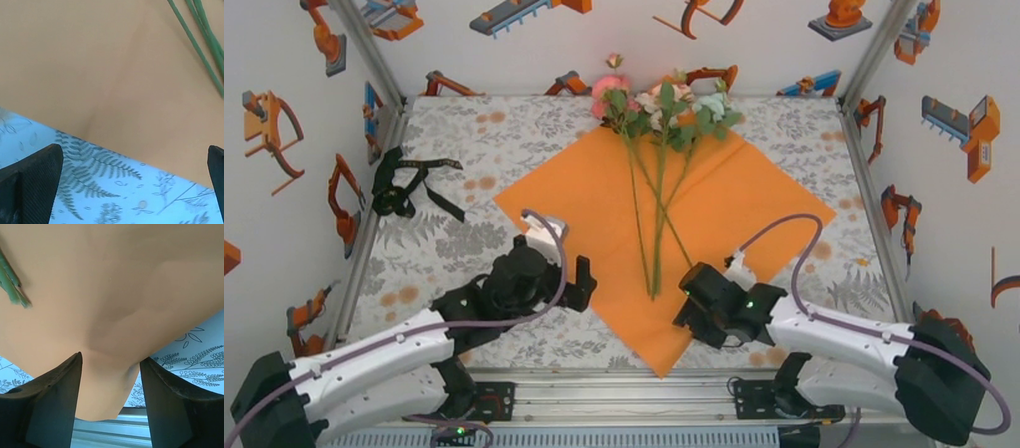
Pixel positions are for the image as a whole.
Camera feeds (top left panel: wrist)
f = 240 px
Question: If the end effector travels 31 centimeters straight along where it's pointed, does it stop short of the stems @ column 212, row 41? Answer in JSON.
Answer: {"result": false}

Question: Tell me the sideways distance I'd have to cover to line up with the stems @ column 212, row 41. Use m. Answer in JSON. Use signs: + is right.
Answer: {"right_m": 0.095}

